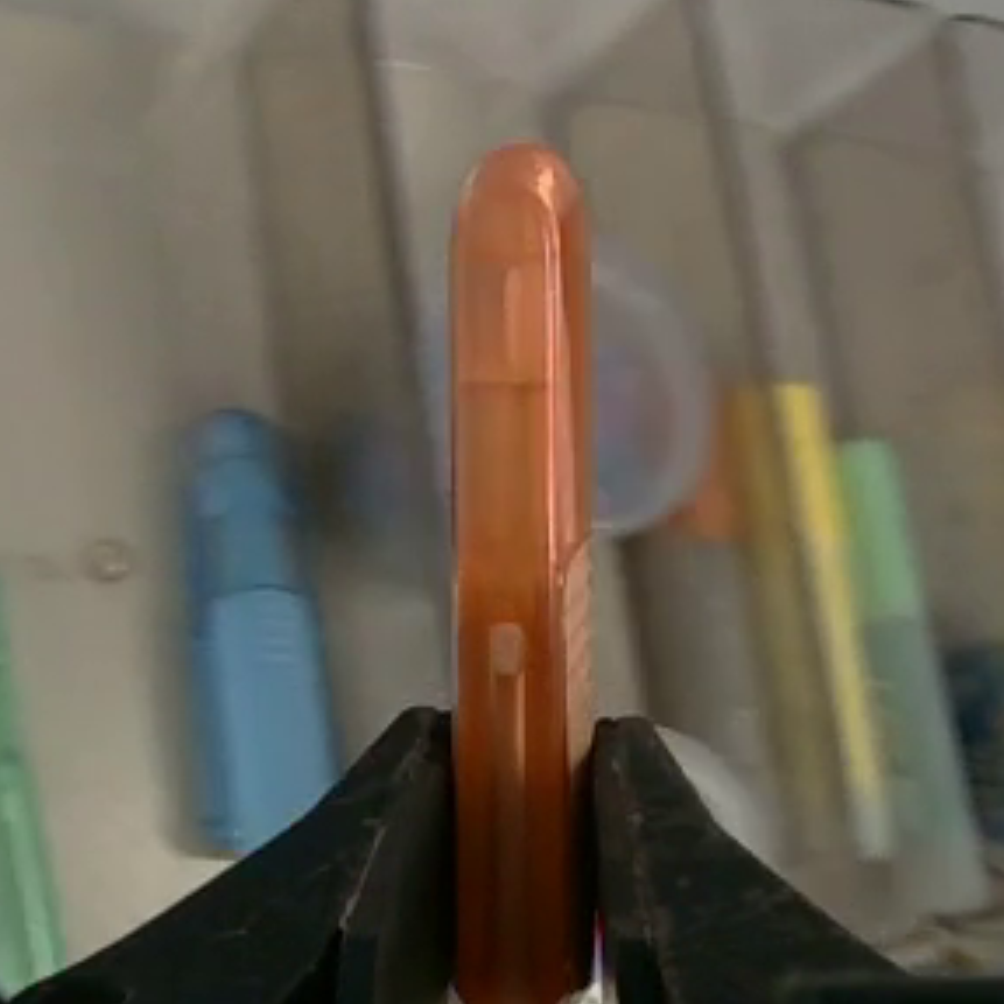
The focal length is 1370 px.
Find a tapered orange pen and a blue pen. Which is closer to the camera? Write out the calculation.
Tapered orange pen: pixel (519, 222), depth ≈ 11.7 cm
Blue pen: pixel (264, 753), depth ≈ 23.5 cm
Depths: 11.7 < 23.5
Answer: tapered orange pen
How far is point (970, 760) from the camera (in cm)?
33.5
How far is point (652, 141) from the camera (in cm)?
28.2
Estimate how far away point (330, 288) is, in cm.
24.4
